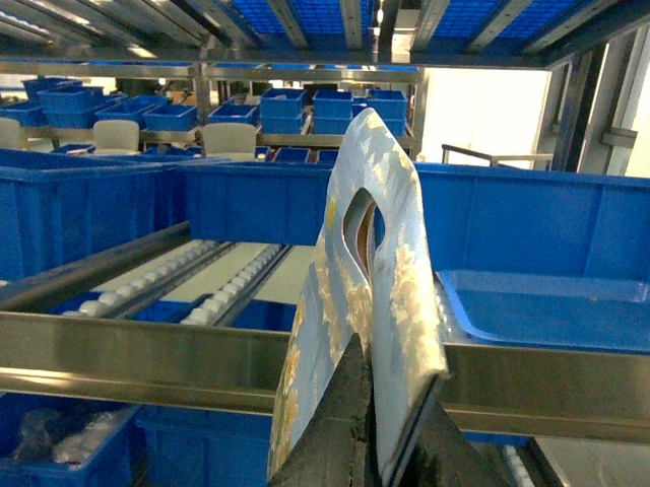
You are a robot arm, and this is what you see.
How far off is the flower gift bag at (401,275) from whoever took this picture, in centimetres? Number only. 7.4
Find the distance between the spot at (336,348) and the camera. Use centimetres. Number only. 12.1
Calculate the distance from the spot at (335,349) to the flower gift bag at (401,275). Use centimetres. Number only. 5.4
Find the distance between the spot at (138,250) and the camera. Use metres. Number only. 0.710
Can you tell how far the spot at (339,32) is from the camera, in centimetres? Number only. 106.6
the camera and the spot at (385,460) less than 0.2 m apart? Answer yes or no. Yes.
